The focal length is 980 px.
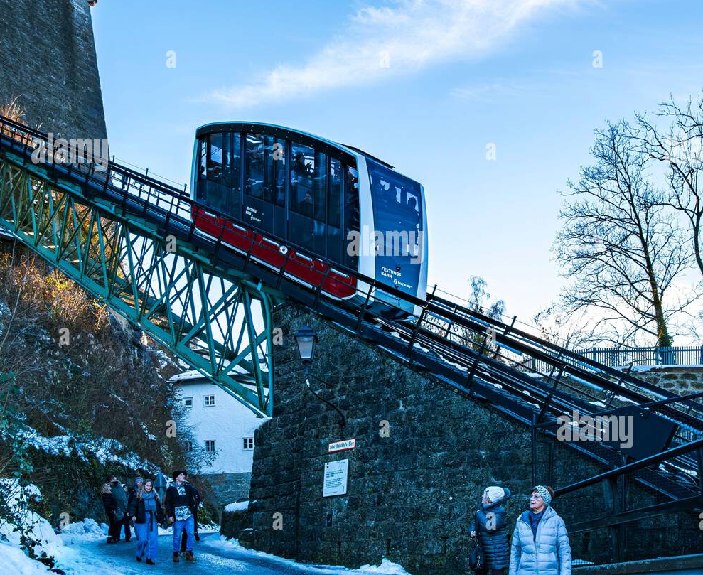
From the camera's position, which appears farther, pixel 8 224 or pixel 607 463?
pixel 8 224

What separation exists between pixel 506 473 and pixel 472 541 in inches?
42.3

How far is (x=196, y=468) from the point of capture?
142 ft

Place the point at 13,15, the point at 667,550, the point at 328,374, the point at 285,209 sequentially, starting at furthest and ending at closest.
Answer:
the point at 13,15
the point at 285,209
the point at 328,374
the point at 667,550

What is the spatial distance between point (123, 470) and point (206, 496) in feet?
45.4

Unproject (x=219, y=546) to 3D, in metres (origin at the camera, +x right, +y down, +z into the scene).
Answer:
(-2.49, 4.90, 18.65)

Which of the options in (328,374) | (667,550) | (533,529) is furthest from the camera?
(328,374)

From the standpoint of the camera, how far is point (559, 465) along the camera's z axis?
12648 millimetres

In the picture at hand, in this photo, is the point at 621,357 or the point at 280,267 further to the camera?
the point at 621,357

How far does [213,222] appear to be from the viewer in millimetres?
22312

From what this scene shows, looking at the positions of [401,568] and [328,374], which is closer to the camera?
[401,568]

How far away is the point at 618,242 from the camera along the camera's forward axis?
31.1 meters

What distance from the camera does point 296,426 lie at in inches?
720

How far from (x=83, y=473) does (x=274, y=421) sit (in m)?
5.91

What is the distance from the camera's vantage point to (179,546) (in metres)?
15.0

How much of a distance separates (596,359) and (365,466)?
13192 mm

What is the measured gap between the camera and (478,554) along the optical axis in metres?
9.92

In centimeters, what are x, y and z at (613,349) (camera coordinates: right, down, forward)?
(724, 171, 2681)

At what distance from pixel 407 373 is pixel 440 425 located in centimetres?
127

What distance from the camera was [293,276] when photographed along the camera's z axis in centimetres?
2013

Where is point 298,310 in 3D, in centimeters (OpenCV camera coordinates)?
(-103, 45, 1891)

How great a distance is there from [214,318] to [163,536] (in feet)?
15.5

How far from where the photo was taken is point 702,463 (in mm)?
9350
